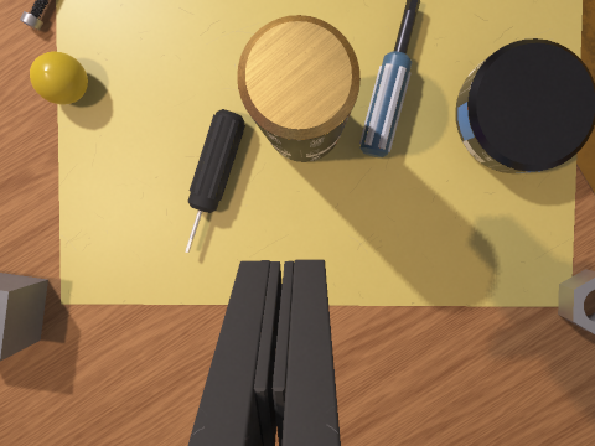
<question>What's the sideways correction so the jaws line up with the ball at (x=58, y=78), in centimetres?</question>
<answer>left 15.4</answer>
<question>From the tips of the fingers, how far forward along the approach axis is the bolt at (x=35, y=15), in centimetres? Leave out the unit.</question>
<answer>25.5</answer>
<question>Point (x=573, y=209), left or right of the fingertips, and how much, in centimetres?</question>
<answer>right 19.1</answer>
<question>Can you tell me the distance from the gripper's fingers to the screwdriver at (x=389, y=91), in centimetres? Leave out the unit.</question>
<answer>22.9</answer>
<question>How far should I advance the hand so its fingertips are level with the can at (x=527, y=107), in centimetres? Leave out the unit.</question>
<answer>20.3</answer>
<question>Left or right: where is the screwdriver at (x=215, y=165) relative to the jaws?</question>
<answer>left</answer>
